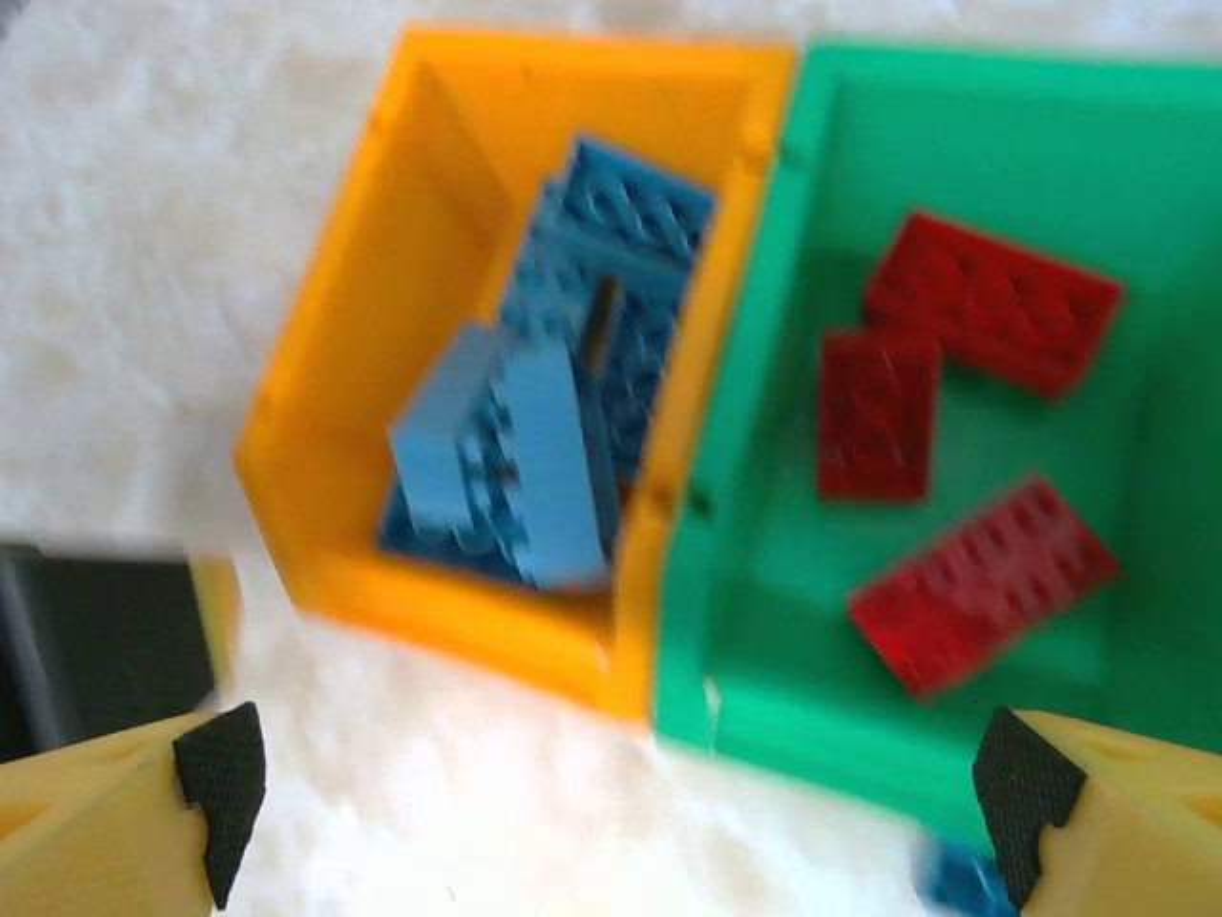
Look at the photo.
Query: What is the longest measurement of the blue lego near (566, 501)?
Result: 2.7 inches
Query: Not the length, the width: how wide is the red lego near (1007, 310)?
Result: 1.4 inches
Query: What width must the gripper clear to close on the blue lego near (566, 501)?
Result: 1.0 inches
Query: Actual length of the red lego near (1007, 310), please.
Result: 2.5 inches
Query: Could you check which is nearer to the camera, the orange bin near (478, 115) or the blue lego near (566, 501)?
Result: the blue lego
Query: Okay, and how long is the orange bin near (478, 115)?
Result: 7.0 inches
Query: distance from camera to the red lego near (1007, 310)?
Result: 8.4 inches
